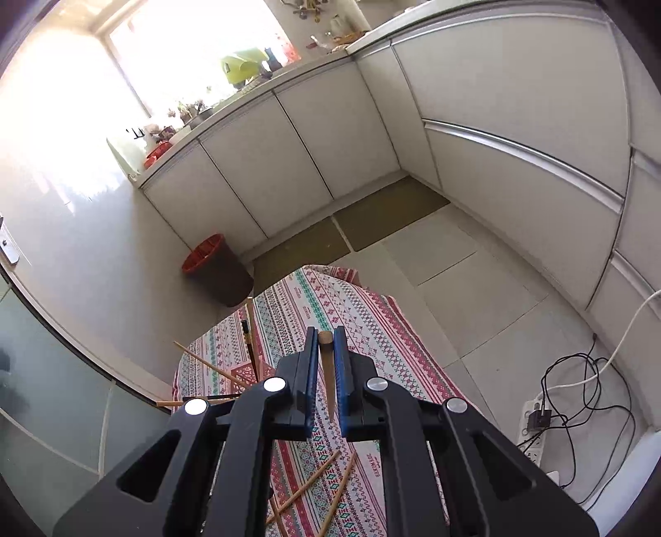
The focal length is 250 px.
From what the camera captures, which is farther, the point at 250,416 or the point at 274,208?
the point at 274,208

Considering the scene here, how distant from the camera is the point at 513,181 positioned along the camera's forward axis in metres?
0.484

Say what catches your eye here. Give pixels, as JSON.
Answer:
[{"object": "red liner", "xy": [204, 253]}]

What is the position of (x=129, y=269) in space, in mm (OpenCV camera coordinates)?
(-750, -15, 761)

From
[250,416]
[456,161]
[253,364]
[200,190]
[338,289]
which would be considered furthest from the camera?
[200,190]

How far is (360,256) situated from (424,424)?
98.0 cm

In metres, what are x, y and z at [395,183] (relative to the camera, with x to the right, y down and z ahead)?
(0.372, -0.490, 1.291)

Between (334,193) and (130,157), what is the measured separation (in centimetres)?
111.9

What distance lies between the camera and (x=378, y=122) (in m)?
1.057

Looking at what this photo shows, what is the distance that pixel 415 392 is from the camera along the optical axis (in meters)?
0.340

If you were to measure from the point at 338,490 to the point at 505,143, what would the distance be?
0.764m

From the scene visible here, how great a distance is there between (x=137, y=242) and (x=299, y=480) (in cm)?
104.0

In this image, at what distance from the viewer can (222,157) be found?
101.7 centimetres

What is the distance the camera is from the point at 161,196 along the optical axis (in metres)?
1.036

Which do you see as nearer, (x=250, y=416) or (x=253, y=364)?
(x=250, y=416)

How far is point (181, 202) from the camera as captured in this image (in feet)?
3.563

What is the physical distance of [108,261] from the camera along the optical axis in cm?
65.8

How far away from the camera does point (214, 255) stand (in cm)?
102.8
